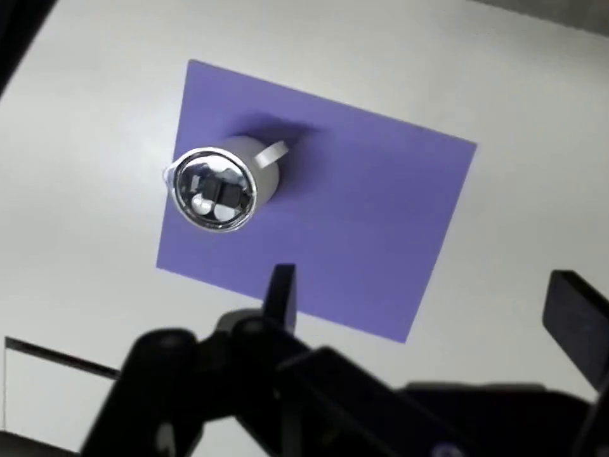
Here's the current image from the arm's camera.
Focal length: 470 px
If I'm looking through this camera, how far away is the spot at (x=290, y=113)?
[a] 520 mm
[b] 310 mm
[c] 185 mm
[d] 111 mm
a
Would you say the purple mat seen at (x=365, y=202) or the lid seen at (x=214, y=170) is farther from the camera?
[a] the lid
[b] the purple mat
b
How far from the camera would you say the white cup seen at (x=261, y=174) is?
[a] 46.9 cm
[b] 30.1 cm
a
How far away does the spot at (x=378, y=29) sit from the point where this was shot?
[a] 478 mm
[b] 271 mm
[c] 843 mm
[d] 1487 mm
a
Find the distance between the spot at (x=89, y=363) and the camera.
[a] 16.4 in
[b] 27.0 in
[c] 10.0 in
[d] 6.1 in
b
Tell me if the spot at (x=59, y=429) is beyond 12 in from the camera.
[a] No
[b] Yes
b
